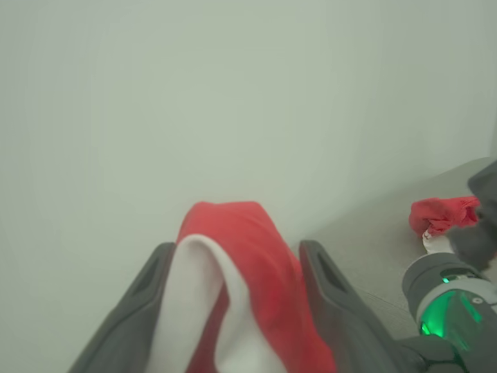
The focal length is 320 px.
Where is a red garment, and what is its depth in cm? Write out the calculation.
Location: (439, 214)
Edges: (443, 199), (445, 232)
Apparent span = √((445 − 443)² + (232 − 199)²) = 33 px
Physical span ≈ 5.2 cm
Distance from the camera = focal length × physical span / apparent span = 320 × 5.2 / 33 = 50.4 cm
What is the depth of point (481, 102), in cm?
146.0
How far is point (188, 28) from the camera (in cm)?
57.9
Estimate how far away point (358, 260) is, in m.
0.61
